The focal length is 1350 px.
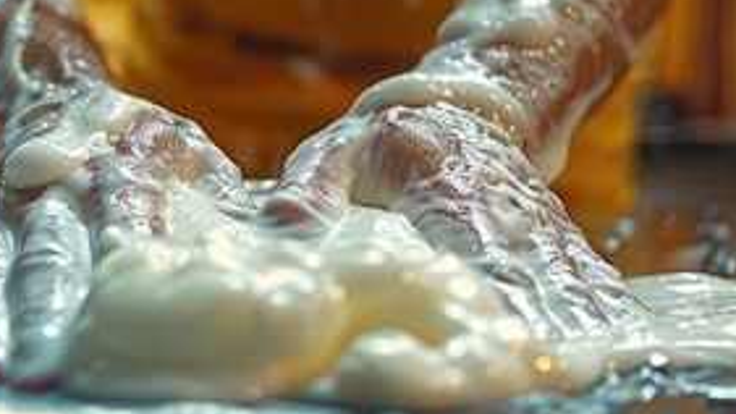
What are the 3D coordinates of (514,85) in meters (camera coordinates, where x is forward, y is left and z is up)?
(0.67, -0.07, 0.06)

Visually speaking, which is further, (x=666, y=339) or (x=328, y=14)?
(x=328, y=14)

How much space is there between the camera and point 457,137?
56 centimetres

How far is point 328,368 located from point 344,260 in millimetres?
33

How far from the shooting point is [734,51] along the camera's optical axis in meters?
2.97

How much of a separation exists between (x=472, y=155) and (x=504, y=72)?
134 mm

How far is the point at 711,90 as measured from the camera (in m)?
3.09

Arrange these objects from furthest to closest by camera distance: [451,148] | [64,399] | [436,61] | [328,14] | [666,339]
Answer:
[328,14] > [436,61] > [451,148] > [666,339] > [64,399]

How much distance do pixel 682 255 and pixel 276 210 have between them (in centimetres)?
32

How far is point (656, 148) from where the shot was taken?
2.05 metres

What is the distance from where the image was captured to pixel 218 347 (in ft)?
1.21

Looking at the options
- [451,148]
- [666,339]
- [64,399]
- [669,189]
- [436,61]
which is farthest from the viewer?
[669,189]

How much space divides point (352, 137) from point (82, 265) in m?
0.15

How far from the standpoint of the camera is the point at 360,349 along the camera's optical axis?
14.5 inches

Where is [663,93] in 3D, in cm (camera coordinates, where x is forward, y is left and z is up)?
(327, -70, 27)

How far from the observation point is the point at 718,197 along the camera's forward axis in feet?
6.70

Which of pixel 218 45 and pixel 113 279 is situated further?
pixel 218 45

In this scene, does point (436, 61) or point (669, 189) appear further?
point (669, 189)

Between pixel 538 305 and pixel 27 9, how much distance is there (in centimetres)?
43

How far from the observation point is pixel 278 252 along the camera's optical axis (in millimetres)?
389

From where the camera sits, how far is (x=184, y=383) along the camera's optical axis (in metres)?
0.36

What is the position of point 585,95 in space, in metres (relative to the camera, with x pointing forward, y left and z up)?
(0.73, -0.12, 0.06)

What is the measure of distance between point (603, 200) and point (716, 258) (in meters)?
0.55
